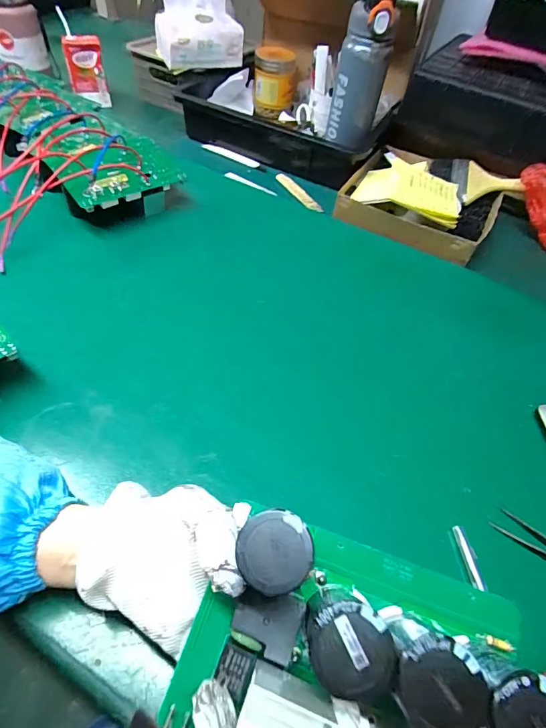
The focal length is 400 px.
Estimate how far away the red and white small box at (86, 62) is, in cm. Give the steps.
Edge pixels: (56, 5), (110, 108)
True size ≈ 23.2 cm
Apparent size = √((110 - 56)² + (108 - 5)²) = 116 px
Distance = focal length × true size / apparent size = 400 × 23.2 / 116 = 80.0 cm
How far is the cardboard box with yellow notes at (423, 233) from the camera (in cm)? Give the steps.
Edge pixels: (345, 183), (489, 233)
True size ≈ 23.7 cm
Apparent size = √((489 - 345)² + (233 - 183)²) = 152 px
Distance = focal length × true size / apparent size = 400 × 23.7 / 152 = 62.4 cm
